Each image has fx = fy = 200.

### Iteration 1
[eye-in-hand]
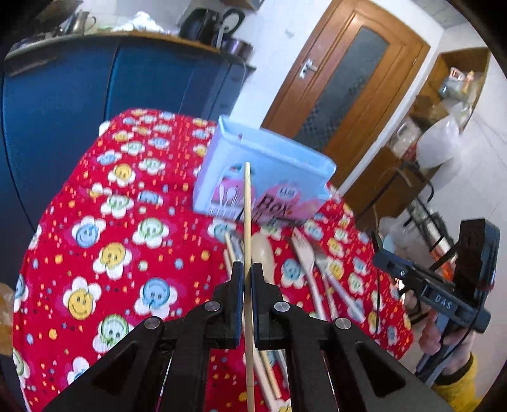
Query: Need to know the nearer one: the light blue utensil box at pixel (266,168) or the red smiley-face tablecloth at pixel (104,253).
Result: the red smiley-face tablecloth
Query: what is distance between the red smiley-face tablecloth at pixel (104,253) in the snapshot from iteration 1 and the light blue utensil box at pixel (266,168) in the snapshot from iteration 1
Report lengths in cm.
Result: 19.1 cm

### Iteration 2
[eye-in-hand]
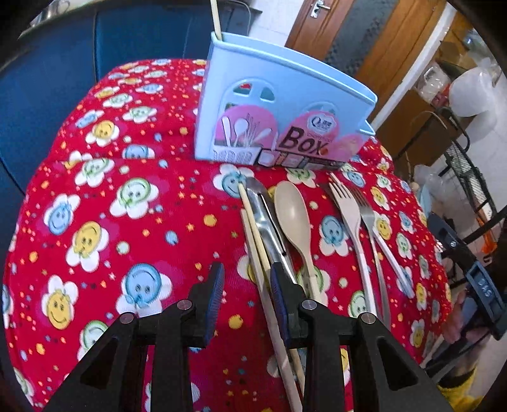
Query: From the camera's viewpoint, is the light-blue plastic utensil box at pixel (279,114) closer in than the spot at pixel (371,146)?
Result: yes
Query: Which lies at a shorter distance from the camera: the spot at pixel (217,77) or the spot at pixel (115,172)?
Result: the spot at pixel (217,77)
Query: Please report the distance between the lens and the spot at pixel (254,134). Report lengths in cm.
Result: 15.3 cm

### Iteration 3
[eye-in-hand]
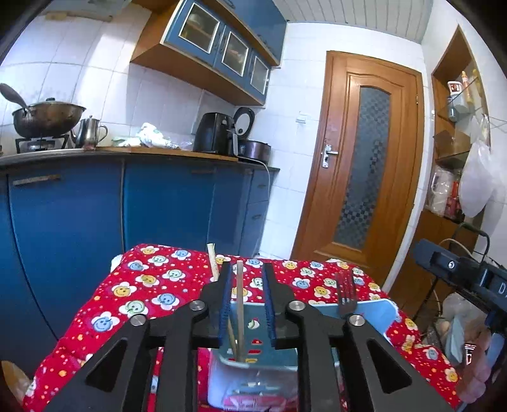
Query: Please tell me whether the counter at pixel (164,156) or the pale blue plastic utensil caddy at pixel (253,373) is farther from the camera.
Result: the counter
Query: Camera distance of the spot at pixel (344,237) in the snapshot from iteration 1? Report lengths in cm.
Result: 34.6 cm

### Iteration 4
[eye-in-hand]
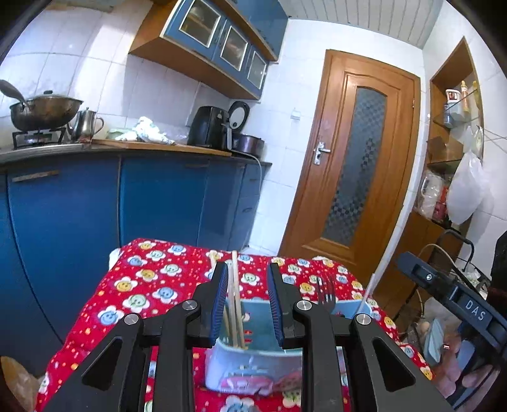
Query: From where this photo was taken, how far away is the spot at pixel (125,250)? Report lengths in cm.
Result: 36.6 cm
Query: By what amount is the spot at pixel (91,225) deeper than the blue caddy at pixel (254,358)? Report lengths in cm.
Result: 32.2 cm

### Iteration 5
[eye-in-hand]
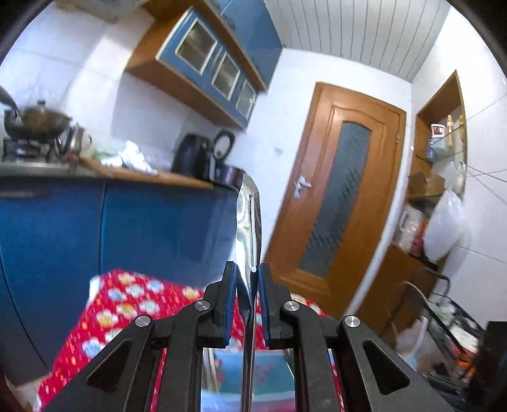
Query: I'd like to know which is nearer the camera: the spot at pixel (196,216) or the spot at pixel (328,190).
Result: the spot at pixel (196,216)
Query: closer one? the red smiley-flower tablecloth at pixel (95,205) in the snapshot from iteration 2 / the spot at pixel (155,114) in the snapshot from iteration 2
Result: the red smiley-flower tablecloth at pixel (95,205) in the snapshot from iteration 2

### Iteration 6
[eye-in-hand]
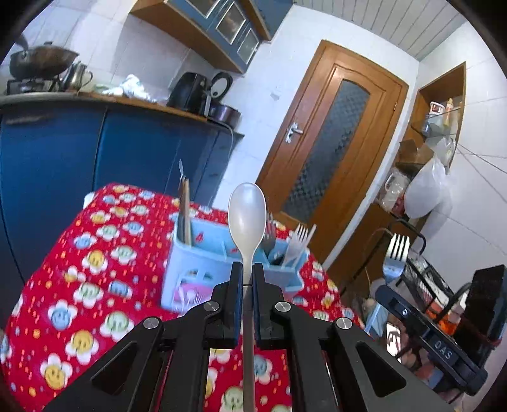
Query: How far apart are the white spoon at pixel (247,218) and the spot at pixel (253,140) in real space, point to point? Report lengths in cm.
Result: 154.0 cm
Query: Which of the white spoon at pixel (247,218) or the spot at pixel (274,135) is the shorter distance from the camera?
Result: the white spoon at pixel (247,218)
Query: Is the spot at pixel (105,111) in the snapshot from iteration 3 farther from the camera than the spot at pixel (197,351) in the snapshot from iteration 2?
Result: yes
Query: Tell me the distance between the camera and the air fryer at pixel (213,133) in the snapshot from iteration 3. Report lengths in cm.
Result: 108.7 cm
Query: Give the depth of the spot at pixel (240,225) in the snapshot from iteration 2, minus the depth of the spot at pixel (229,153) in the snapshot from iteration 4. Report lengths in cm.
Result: -81.9 cm
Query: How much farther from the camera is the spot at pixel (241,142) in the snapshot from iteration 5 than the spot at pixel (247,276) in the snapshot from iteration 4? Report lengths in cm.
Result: 122.9 cm
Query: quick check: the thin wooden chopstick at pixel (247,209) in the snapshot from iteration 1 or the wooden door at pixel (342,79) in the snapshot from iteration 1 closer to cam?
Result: the thin wooden chopstick
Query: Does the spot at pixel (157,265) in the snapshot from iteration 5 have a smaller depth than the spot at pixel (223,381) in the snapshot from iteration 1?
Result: no
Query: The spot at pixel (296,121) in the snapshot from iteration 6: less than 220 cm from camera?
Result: yes
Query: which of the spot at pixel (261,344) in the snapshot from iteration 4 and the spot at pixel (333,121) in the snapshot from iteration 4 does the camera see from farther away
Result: the spot at pixel (333,121) in the snapshot from iteration 4
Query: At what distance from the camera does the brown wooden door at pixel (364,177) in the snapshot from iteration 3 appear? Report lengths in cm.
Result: 123.5 cm
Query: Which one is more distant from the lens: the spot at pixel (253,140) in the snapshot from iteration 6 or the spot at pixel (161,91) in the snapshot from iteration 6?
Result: the spot at pixel (253,140) in the snapshot from iteration 6
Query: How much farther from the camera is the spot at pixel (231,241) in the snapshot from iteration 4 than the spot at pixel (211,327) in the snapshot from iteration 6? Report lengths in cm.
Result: 136.6 cm
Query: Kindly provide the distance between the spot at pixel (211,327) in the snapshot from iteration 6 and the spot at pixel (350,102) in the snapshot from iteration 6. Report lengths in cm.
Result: 170.1 cm
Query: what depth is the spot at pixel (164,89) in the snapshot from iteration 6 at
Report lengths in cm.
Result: 108.0 cm
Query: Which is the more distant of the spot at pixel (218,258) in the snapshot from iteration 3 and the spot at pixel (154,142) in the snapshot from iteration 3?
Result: the spot at pixel (154,142) in the snapshot from iteration 3
